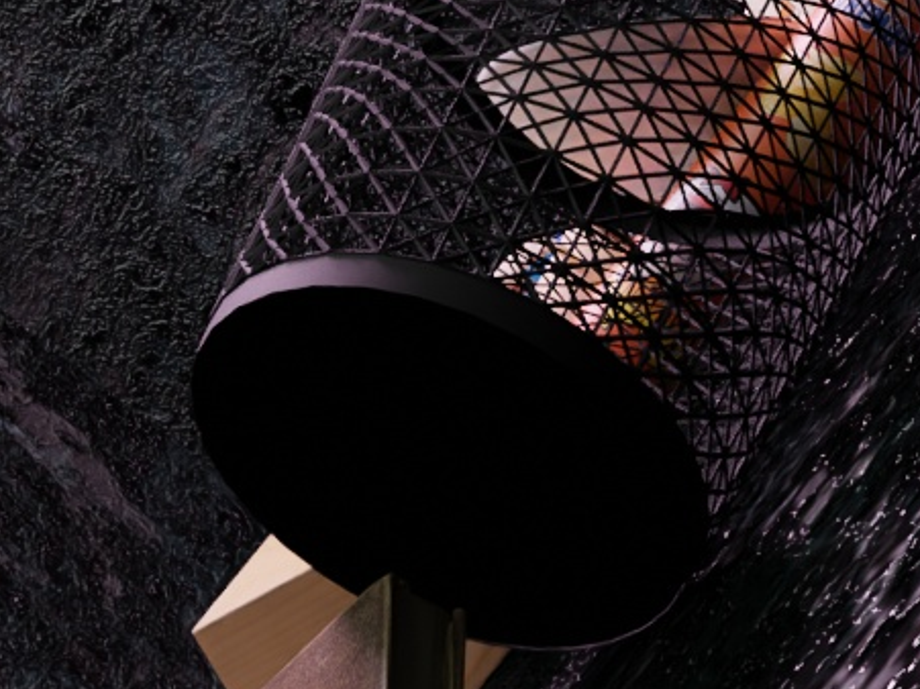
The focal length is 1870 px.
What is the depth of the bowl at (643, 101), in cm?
89.2
